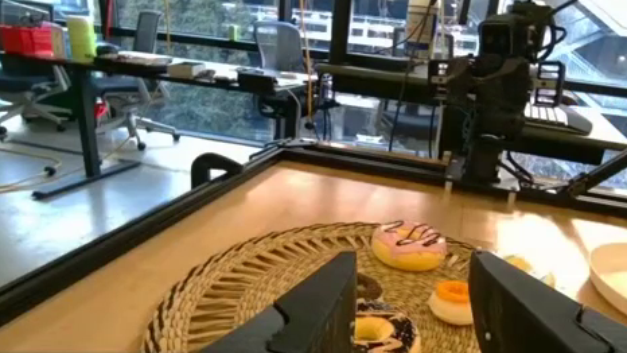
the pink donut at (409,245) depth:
0.49 meters
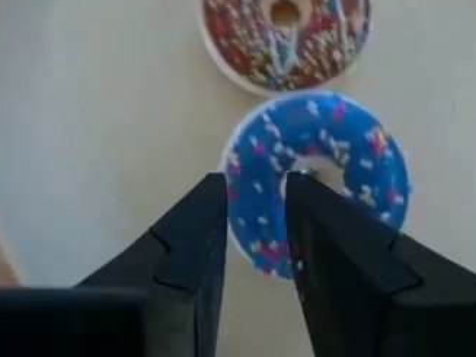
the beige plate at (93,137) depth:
0.16 meters
